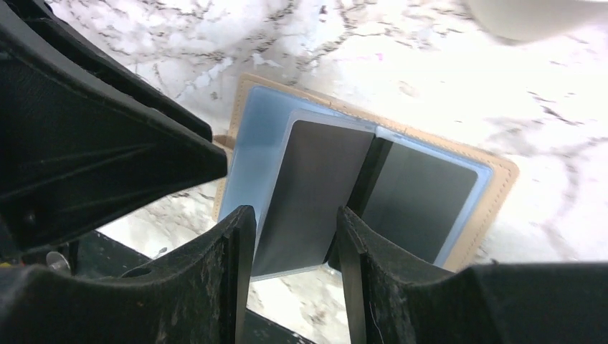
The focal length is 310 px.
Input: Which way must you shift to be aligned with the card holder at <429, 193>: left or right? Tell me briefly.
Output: From what I can see, right.
